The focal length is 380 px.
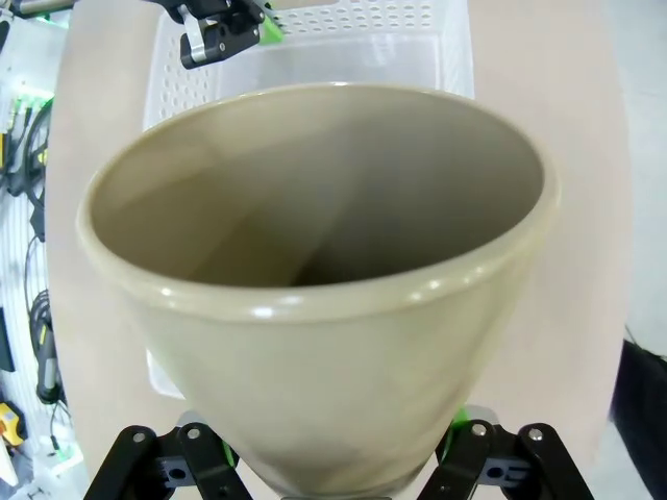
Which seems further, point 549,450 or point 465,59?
point 465,59

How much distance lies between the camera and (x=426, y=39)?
0.844 ft

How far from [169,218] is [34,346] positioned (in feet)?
2.447

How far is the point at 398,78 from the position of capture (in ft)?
0.862

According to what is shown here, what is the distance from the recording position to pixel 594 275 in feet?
0.806

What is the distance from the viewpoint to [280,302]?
4.2 cm

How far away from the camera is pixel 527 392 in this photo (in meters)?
0.265

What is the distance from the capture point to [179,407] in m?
0.332

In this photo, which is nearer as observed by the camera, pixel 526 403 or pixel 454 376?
pixel 454 376

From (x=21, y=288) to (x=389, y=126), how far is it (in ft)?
2.674

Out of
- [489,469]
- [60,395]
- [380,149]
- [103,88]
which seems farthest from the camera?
[60,395]

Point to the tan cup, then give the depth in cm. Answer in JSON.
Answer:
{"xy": [313, 241], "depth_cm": 12.5}

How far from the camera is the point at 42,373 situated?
51.9 cm

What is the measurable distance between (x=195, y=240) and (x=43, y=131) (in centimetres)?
64.9

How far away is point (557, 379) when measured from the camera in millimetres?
259

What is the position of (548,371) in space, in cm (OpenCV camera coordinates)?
(16.7, 8.8, 26.0)

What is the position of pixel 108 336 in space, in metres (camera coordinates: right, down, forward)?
(-0.244, 0.080, 0.344)

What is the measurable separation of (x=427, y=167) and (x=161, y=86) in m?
0.222
